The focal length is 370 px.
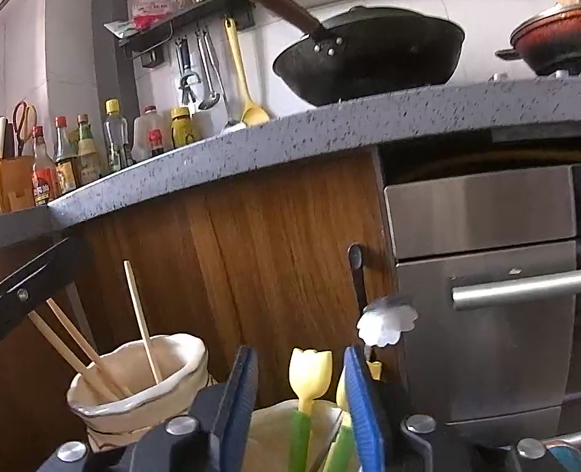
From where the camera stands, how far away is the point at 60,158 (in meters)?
0.72

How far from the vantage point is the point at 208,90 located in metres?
0.94

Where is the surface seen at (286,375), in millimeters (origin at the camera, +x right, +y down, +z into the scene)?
(-5, 170, 424)

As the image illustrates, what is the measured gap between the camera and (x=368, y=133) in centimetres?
31.6

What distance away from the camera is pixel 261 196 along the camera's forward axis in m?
0.39

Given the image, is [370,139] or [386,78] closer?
[370,139]

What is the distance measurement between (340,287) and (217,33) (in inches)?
33.52

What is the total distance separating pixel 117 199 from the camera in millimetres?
412

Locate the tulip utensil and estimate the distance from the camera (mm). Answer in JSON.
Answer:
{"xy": [302, 414], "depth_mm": 165}

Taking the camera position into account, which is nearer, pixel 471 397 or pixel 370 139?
pixel 370 139

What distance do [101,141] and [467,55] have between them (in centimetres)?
104.4

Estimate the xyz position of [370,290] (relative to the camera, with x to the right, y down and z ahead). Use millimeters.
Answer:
(83, 56, 371)

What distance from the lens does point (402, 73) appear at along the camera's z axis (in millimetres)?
533

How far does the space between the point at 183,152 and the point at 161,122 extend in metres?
0.69

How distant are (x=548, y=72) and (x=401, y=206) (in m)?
0.51

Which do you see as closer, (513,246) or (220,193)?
(513,246)

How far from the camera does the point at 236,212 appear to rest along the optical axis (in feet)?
1.31

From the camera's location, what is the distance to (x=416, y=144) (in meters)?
0.37
